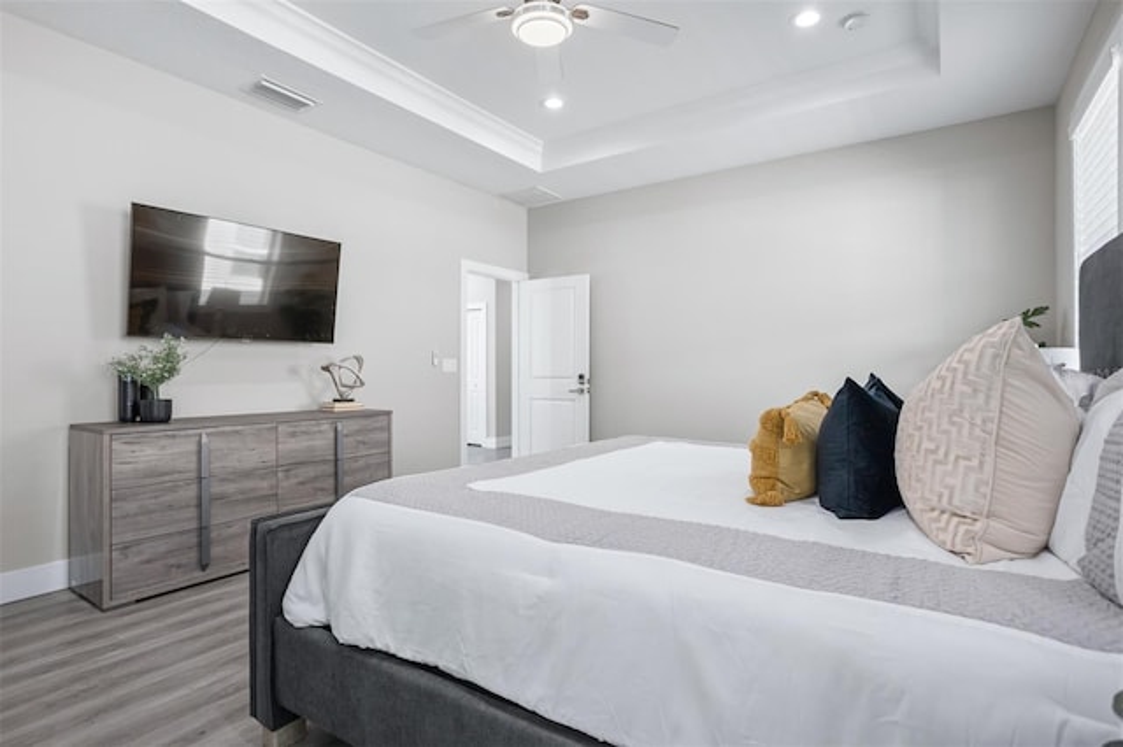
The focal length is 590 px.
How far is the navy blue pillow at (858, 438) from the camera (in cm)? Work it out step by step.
Edge pixels: (870, 374), (870, 519)
Actual size ≈ 36.3 cm
Size in pixels = 519 − 374 = 145 px
Depth = focal length × actual size ÷ size in pixels = 590 × 36.3 ÷ 145 = 147.7 cm
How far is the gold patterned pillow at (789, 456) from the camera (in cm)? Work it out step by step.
Edge pixels: (802, 395), (781, 506)
Actual size ≈ 31.7 cm
Size in pixels = √((802 − 781)² + (506 − 395)²) = 113 px
Depth = focal length × actual size ÷ size in pixels = 590 × 31.7 ÷ 113 = 165.5 cm
